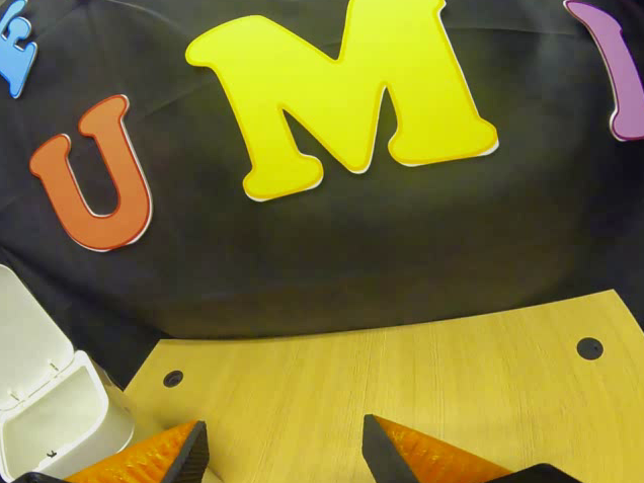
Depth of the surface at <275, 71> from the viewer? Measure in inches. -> 14.8 inches or so.
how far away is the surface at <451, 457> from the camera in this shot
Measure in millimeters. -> Somewhere near 92 millimeters.
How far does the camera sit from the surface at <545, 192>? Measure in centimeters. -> Around 40.4 centimeters.
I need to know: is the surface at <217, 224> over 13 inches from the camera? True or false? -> True
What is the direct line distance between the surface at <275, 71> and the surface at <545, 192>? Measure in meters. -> Just about 0.427 meters.
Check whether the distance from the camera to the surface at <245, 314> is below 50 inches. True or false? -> True
